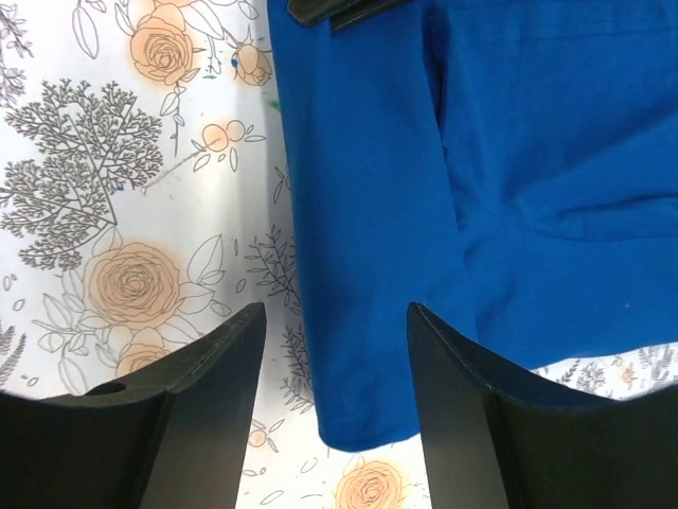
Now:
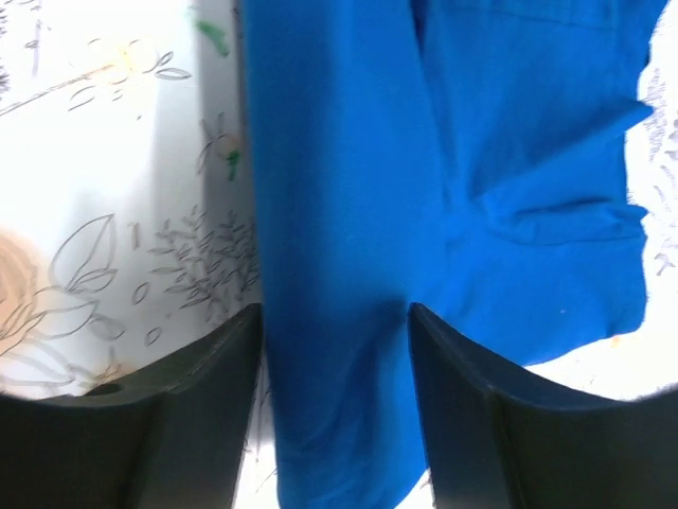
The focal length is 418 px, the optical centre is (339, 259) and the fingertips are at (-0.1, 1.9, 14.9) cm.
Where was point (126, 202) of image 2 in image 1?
[229, 224]
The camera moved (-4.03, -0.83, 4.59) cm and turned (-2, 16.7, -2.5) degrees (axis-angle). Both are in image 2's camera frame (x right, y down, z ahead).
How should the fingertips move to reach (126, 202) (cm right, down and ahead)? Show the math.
In image 1: (229, 224)
Lens distortion: small
Without the rotation = (229, 224) rotated by (2, -16.7, 2.5) degrees = (85, 195)
Shift in x = 85 - 126 = -41 px
Pixels from centre = 85 - 339 = -254 px
Depth = (focal length · move right - pixels from centre · move ahead) / shift = (418 · (-4.03) - (-254) · 4.59) / (-41) = (-1684.54 - (-1165.86)) / (-41) = -518.68 / (-41) = 12.7 cm
Right of the camera = (x - centre x) · depth / focal length = (126 - 339) · 12.7 / 418 = -6.5 cm
Down from the camera = (y - centre y) · depth / focal length = (202 - 259) · 12.7 / 418 = -1.7 cm
From the fingertips = (right, down, depth) - fingertips = (-6.5, -1.7, 12.7) - (-0.1, 1.9, 14.9) = (-6.4, -3.6, -2.2) cm
Between the fingers? no
